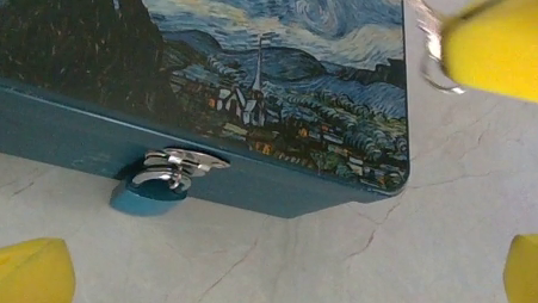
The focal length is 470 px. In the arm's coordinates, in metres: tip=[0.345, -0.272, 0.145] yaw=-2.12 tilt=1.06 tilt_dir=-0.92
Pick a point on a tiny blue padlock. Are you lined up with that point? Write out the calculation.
Tiny blue padlock: at (143, 192)
Where the gripper would land if lowered straight down: (120, 298)
Error right in the picture: about -0.004 m
Error up in the picture: about 0.036 m
Picture right, in the arm's axes = (cos(yaw), sin(yaw)) = (cos(-2.12), sin(-2.12)) = (-0.522, -0.853)
Picture up, in the arm's axes = (-sin(yaw), cos(yaw)) = (0.853, -0.522)
Move = error right * picture right + error up * picture up = -0.004 * (-0.522, -0.853) + 0.036 * (0.853, -0.522) = (0.033, -0.015) m
Target = tip + move = (0.345, -0.272) + (0.033, -0.015) = (0.378, -0.287) m
Distance to move = sqrt(0.033^2 + (-0.015)^2) = 0.036 m
Lined up (within 0.02 m)? 0.036 >= 0.02, so no
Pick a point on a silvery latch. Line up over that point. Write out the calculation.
Silvery latch: at (179, 162)
Where the gripper would land if lowered straight down: (120, 298)
Error right in the picture: about -0.002 m
Error up in the picture: about 0.040 m
Picture right, in the arm's axes = (cos(yaw), sin(yaw)) = (cos(-2.12), sin(-2.12)) = (-0.522, -0.853)
Picture up, in the arm's axes = (-sin(yaw), cos(yaw)) = (0.853, -0.522)
Move = error right * picture right + error up * picture up = -0.002 * (-0.522, -0.853) + 0.040 * (0.853, -0.522) = (0.035, -0.019) m
Target = tip + move = (0.345, -0.272) + (0.035, -0.019) = (0.380, -0.291) m
Distance to move = sqrt(0.035^2 + (-0.019)^2) = 0.040 m
Lined up before moving (within 0.02 m)? 0.040 >= 0.02, so no
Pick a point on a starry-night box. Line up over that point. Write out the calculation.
Starry-night box: at (196, 0)
Where the gripper would land if lowered straight down: (120, 298)
Error right in the picture: about -0.009 m (measured parallel to the ground, though from here the point appears right of the landing spot)
Error up in the picture: about 0.093 m
Picture right, in the arm's axes = (cos(yaw), sin(yaw)) = (cos(-2.12), sin(-2.12)) = (-0.522, -0.853)
Picture up, in the arm's axes = (-sin(yaw), cos(yaw)) = (0.853, -0.522)
Move = error right * picture right + error up * picture up = -0.009 * (-0.522, -0.853) + 0.093 * (0.853, -0.522) = (0.084, -0.041) m
Target = tip + move = (0.345, -0.272) + (0.084, -0.041) = (0.429, -0.313) m
Distance to move = sqrt(0.084^2 + (-0.041)^2) = 0.093 m
Lined up before moving (within 0.02 m)? 0.093 >= 0.02, so no
